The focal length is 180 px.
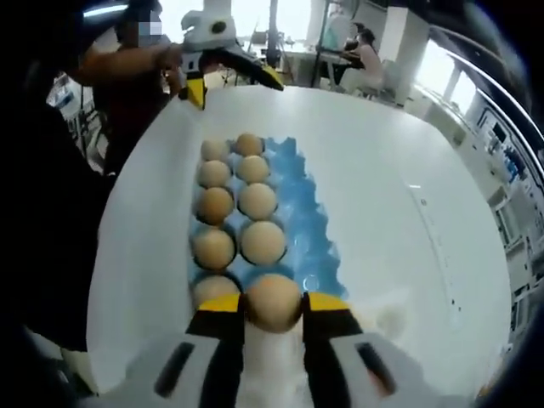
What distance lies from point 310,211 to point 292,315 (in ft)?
0.407

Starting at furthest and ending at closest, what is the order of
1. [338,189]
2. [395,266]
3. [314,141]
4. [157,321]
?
[314,141] → [338,189] → [395,266] → [157,321]

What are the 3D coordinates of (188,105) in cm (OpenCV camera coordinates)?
(-24.0, -29.1, 39.9)

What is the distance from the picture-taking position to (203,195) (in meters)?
0.169

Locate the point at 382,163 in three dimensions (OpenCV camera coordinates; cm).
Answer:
(21.8, -9.2, 30.2)

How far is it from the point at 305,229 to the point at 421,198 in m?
0.269

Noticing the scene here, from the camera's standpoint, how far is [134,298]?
14.3cm

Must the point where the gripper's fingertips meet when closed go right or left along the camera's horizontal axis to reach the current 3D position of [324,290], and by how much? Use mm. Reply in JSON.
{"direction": "right", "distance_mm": 36}

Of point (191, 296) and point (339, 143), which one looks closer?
point (191, 296)

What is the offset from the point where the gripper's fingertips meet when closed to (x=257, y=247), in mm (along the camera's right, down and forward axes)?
(-25, -23, 20)

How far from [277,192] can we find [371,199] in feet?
0.502

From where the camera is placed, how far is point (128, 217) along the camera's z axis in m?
0.201

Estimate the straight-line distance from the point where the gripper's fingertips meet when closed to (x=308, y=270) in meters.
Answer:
0.039

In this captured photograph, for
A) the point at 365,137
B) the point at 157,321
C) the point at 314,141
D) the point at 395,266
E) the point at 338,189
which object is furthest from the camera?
the point at 365,137

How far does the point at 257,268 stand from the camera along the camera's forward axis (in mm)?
150

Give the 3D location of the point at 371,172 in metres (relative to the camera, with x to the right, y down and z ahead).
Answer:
(0.175, -0.065, 0.281)

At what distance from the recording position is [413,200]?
0.256 m

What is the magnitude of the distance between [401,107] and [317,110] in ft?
10.018

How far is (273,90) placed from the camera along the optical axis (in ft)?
1.524

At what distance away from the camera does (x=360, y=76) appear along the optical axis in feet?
4.415

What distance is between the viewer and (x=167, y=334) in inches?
5.07

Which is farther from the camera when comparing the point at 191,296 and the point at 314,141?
the point at 314,141

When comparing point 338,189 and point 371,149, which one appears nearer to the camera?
point 338,189

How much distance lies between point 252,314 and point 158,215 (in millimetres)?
192

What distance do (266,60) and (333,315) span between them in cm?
82.0

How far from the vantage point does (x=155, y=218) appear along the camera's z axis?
20.4cm

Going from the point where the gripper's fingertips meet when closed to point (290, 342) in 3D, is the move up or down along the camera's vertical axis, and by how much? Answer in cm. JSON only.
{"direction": "down", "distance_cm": 5.7}
